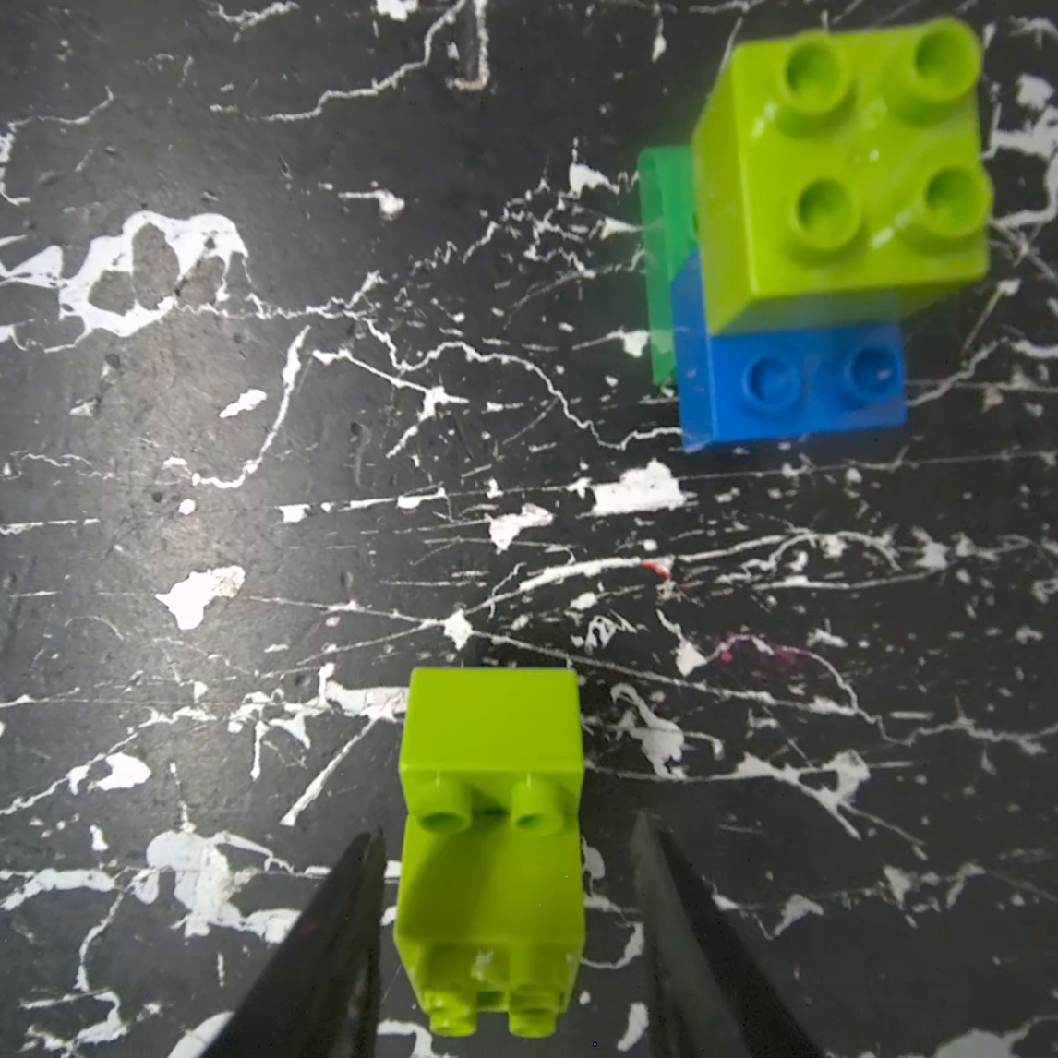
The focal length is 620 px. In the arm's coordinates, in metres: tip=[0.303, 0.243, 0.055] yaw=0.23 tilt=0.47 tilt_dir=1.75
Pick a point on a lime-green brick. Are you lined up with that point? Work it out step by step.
Lime-green brick: pixel (492, 914)
Spot straight below the gripper: (517, 866)
Offset right in the picture ≈ -0.003 m
Offset up in the picture ≈ -0.005 m
Picture right, in the arm's axes = (cos(yaw), sin(yaw)) = (cos(0.23), sin(0.23)) = (0.974, 0.228)
Picture up, in the arm's axes = (-sin(yaw), cos(yaw)) = (-0.228, 0.974)
Move = offset right · picture right + offset up · picture up = -0.003 · (0.974, 0.228) + (-0.005) · (-0.228, 0.974) = (-0.002, -0.006) m
New position = tip + move = (0.303, 0.243) + (-0.002, -0.006) = (0.301, 0.237) m
Length of the move = √((-0.002)² + (-0.006)²) = 0.006 m
Lined up (within 0.02 m)? 0.006 < 0.02, so yes
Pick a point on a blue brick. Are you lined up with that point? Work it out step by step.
Blue brick: pixel (811, 379)
Spot straight below the gripper: (517, 866)
Offset right in the picture ≈ 0.047 m
Offset up in the picture ≈ 0.071 m
Picture right, in the arm's axes = (cos(yaw), sin(yaw)) = (cos(0.23), sin(0.23)) = (0.974, 0.228)
Picture up, in the arm's axes = (-sin(yaw), cos(yaw)) = (-0.228, 0.974)
Move = offset right · picture right + offset up · picture up = 0.047 · (0.974, 0.228) + 0.071 · (-0.228, 0.974) = (0.030, 0.080) m
New position = tip + move = (0.303, 0.243) + (0.030, 0.080) = (0.333, 0.323) m
Length of the move = √(0.030² + 0.080²) = 0.085 m
Lined up (within 0.02 m)? 0.085 ≥ 0.02, so no
